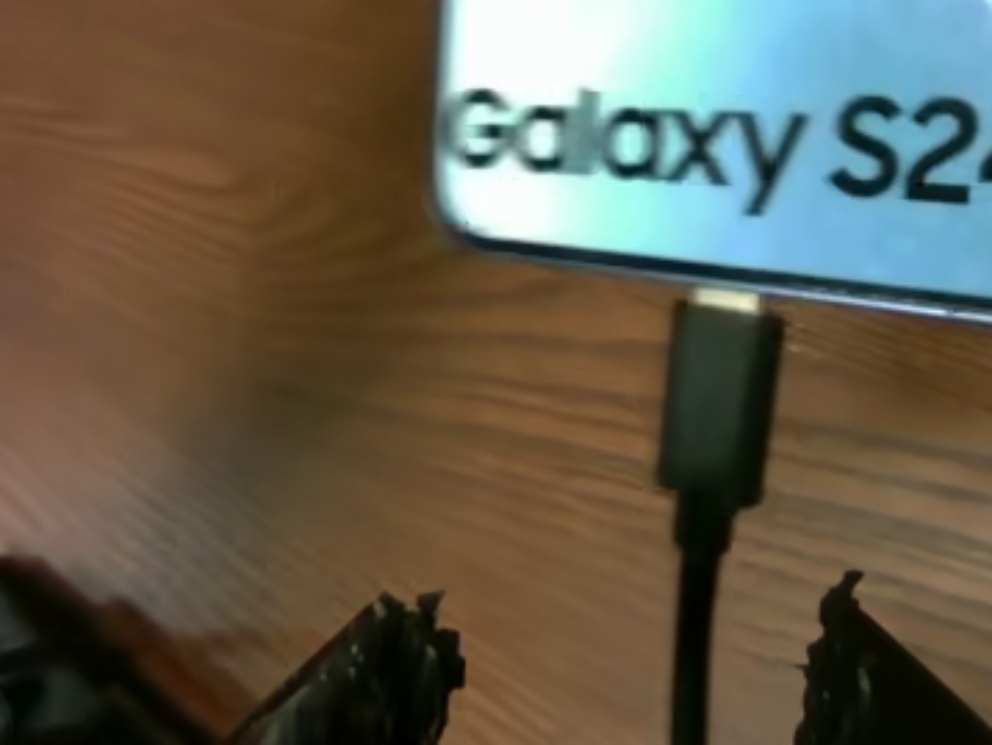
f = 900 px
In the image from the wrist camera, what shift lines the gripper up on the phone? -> right: 1.7 centimeters and up: 6.1 centimeters
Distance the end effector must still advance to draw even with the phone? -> 1.3 centimeters
